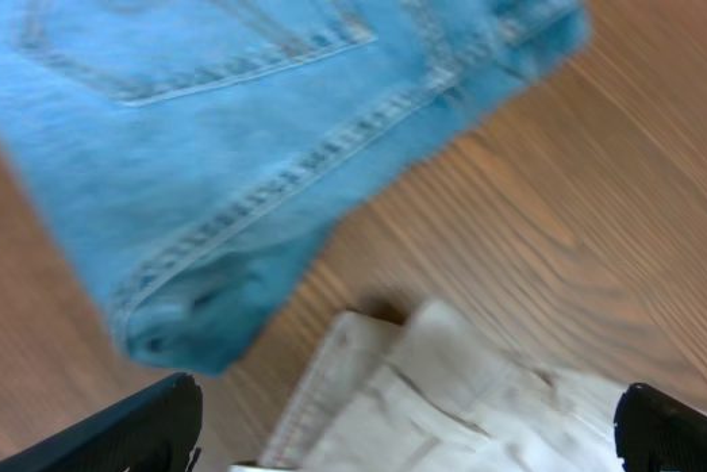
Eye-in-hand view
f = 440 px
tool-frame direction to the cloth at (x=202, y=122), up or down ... Up.
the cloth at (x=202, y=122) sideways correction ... Left: 9.3 cm.
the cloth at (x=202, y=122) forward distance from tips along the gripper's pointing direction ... 12.7 cm.
